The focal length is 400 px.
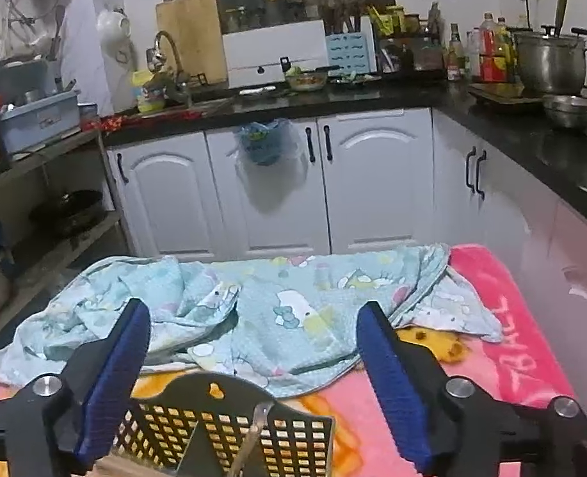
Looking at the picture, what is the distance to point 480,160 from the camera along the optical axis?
86.5cm

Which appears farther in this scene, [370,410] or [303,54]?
[303,54]

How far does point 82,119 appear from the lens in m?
1.361

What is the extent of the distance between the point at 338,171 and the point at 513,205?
75.6cm

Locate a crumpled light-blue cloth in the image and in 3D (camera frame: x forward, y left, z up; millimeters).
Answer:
(257,301), at (549, 50, -90)

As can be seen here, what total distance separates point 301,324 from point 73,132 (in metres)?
1.256

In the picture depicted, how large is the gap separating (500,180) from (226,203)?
3.323ft

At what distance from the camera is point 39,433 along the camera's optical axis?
0.058 m

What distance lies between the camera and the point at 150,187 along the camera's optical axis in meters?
1.487

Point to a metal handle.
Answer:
(253,437)

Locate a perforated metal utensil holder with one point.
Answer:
(219,437)

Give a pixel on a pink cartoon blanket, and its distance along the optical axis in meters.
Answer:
(402, 441), 0.080 meters

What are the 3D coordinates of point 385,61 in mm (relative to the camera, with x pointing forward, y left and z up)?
(1626, -431, 789)

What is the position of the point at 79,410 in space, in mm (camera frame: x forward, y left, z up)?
(69, 44, -38)

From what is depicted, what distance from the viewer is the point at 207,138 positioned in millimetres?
1379

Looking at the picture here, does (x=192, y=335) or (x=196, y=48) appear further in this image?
(x=196, y=48)

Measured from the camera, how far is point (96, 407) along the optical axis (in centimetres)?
7.2

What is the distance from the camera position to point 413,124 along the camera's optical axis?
1288 mm

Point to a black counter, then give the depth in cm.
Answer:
[577,149], 55.0 cm

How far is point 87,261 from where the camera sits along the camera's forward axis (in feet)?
4.415

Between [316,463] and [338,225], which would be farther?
[338,225]

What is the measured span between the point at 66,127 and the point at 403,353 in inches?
59.54
